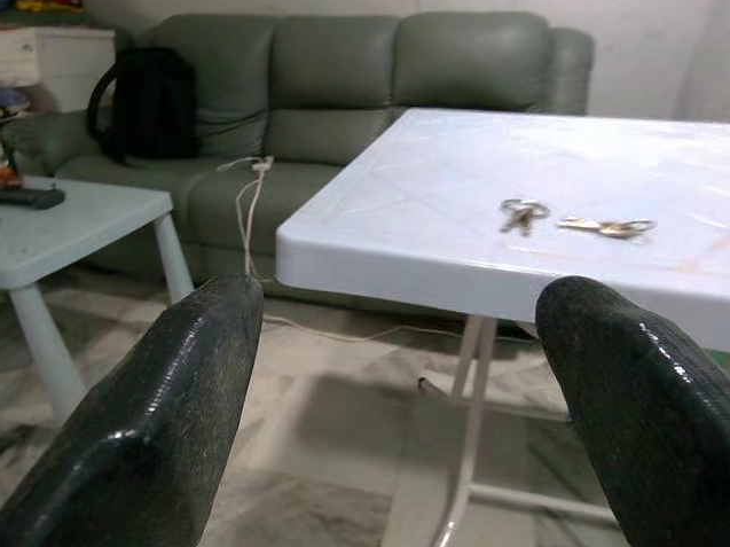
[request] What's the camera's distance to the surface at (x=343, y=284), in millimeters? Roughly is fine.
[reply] Relative to the camera, the surface at (x=343, y=284) sits at a depth of 354 mm.
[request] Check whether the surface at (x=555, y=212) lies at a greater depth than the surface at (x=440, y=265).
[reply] yes
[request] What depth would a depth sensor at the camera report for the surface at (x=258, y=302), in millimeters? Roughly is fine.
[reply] From the lens, the surface at (x=258, y=302) is about 100 mm away.
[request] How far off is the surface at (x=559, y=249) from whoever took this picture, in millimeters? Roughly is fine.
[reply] The picture puts the surface at (x=559, y=249) at a depth of 351 mm.
